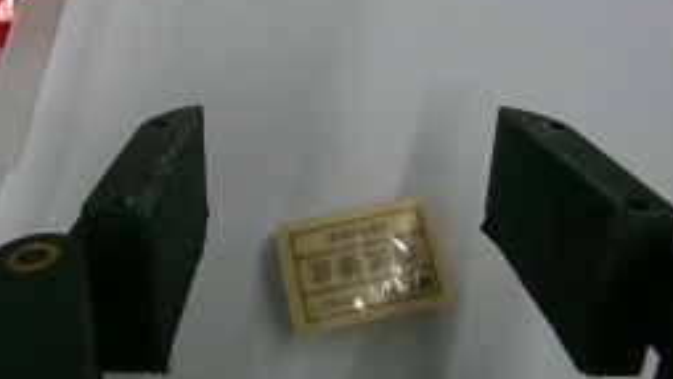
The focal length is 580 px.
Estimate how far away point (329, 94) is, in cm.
14.2
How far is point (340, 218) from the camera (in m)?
0.125
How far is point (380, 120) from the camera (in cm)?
14.0
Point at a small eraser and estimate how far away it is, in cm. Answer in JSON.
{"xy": [364, 271], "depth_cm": 12.2}
